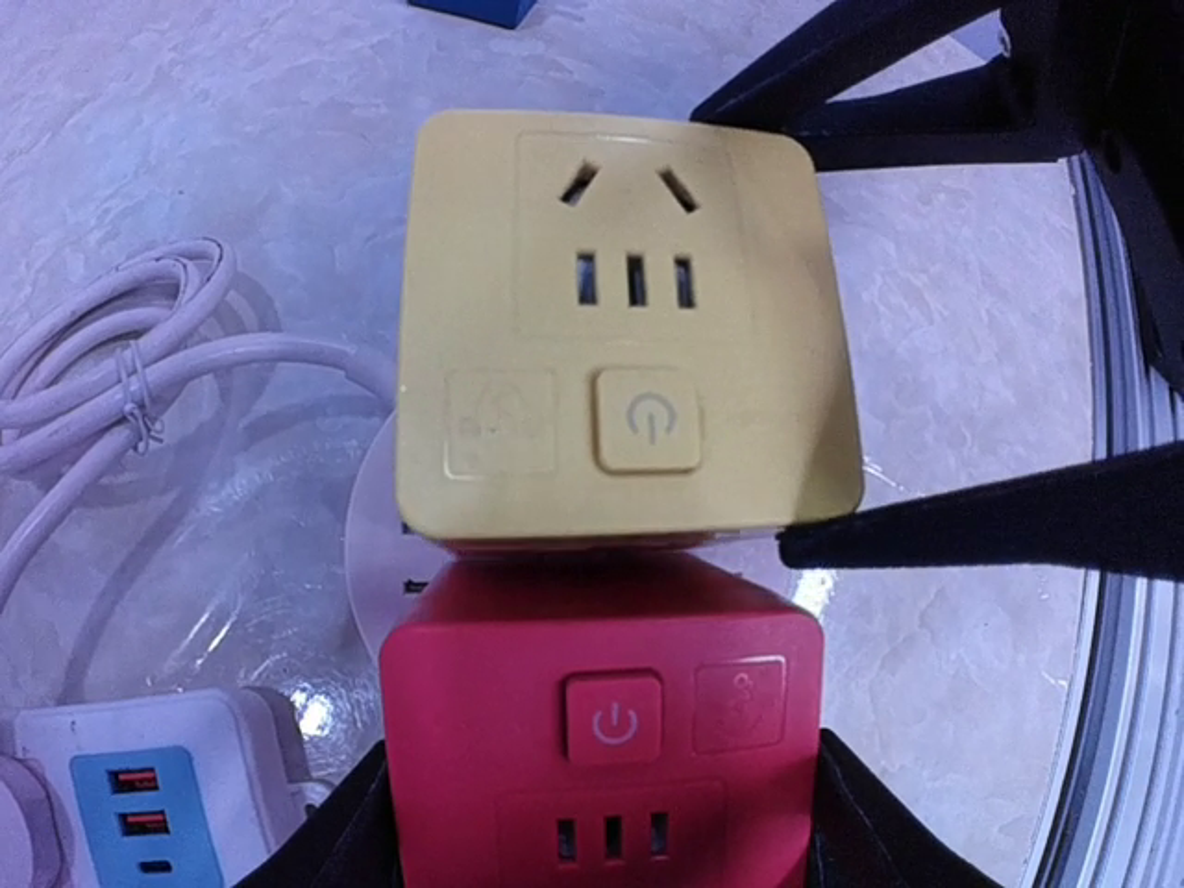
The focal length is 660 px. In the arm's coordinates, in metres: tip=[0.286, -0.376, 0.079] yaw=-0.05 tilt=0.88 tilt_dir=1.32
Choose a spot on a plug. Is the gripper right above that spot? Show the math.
Plug: at (626, 369)
Spot straight below the gripper: (601, 769)
Gap right in the image ≈ -0.005 m (measured parallel to the ground, though from here the point appears right of the landing spot)
Gap up in the image ≈ 0.048 m
Image right, in the arm's axes = (cos(yaw), sin(yaw)) = (cos(-0.05), sin(-0.05)) = (0.999, -0.050)
Image up, in the arm's axes = (-sin(yaw), cos(yaw)) = (0.050, 0.999)
Move = gap right × image right + gap up × image up = -0.005 × (0.999, -0.050) + 0.048 × (0.050, 0.999) = (-0.003, 0.048) m
New position = tip + move = (0.286, -0.376) + (-0.003, 0.048) = (0.283, -0.328) m
Distance to move = √((-0.003)² + 0.048²) = 0.048 m
Lined up (within 0.02 m)? 0.048 ≥ 0.02, so no
